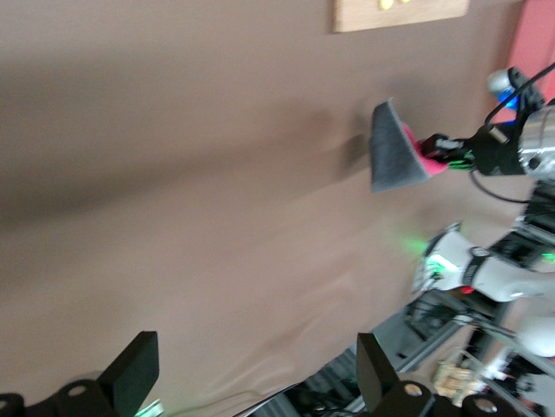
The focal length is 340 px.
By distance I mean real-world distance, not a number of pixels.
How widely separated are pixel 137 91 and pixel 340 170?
39.9cm

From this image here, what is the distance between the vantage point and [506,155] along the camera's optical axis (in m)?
0.464

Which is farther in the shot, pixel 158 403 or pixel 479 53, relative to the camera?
pixel 479 53

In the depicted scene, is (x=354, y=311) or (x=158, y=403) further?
(x=354, y=311)

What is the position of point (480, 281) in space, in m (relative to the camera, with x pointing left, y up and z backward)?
(-0.611, -0.212, -1.015)

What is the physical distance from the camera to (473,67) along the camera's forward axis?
0.784 m

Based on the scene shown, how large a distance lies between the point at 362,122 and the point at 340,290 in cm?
43.3

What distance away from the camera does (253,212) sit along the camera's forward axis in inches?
23.21

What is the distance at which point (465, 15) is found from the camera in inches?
26.88

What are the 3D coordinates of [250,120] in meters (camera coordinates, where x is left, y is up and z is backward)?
(0.046, 0.139, -0.510)

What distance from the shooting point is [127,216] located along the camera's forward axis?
0.458m

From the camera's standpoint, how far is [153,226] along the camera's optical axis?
487 mm

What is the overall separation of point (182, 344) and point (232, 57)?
0.497m

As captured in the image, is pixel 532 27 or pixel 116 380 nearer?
pixel 116 380

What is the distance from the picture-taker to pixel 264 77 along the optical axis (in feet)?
1.615

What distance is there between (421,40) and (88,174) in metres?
0.624

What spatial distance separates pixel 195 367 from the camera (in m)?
0.667

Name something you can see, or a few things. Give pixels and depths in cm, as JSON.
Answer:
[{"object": "cloth", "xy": [395, 148], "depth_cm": 53.4}]
